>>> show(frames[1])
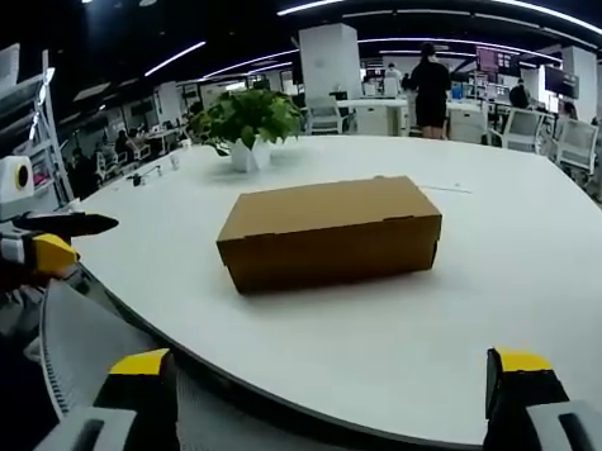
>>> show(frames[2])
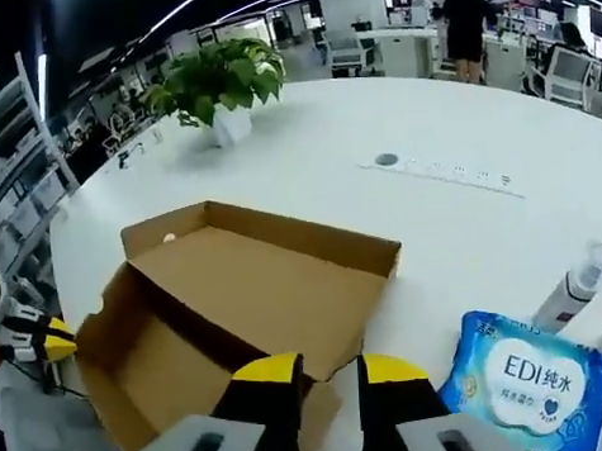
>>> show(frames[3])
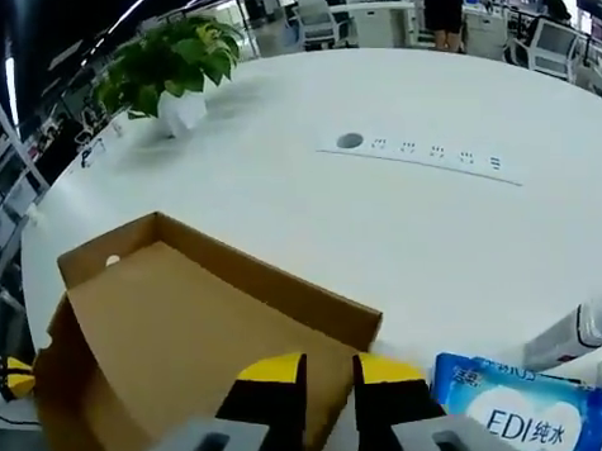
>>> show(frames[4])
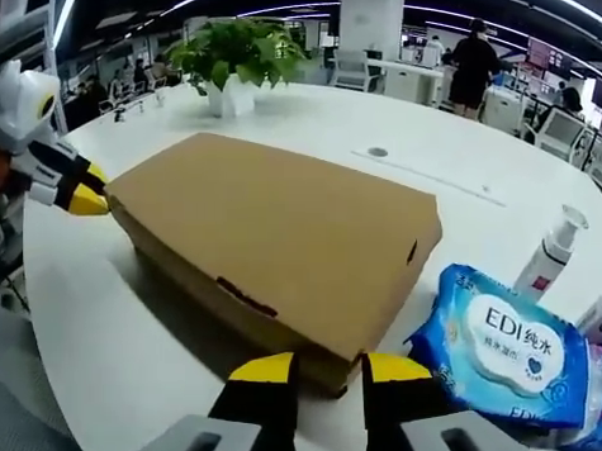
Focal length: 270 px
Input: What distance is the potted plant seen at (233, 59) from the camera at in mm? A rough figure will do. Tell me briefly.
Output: It's about 562 millimeters away.
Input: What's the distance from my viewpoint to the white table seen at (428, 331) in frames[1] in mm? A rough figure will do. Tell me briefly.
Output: Roughly 263 millimeters.
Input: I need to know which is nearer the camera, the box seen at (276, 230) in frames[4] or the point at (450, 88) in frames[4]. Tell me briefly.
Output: Pretty sure it's the box seen at (276, 230) in frames[4].
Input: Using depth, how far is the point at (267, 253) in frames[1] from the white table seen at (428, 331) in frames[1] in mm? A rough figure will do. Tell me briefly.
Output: About 223 millimeters.
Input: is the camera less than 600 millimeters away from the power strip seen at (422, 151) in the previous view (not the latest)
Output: Yes.
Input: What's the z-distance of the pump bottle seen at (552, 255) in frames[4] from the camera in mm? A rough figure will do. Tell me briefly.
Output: Maybe 147 millimeters.
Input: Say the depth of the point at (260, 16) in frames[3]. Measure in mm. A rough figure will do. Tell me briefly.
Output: Looks like 4170 millimeters.
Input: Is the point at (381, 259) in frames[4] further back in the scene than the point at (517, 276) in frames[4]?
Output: No.
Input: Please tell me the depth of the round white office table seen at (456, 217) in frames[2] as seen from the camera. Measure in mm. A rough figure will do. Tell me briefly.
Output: Approximately 312 millimeters.
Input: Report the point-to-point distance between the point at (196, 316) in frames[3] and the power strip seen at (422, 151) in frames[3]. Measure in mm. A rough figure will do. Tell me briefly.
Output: Roughly 333 millimeters.
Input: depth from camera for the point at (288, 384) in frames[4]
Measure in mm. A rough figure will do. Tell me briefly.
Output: Maybe 84 millimeters.
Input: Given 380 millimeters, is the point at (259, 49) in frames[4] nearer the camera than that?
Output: No.
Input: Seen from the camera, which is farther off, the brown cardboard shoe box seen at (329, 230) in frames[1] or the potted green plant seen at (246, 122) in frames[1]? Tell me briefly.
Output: The potted green plant, it's more distant.
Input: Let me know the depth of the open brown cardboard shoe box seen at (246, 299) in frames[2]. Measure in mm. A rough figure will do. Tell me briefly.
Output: Around 228 millimeters.
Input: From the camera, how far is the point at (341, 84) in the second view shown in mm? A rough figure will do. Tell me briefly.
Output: Looks like 881 millimeters.
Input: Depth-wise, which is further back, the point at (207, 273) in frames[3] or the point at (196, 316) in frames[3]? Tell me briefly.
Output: The point at (207, 273) in frames[3] is further.
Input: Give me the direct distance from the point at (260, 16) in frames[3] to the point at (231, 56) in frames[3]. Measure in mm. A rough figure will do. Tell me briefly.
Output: Somewhere around 5394 millimeters.
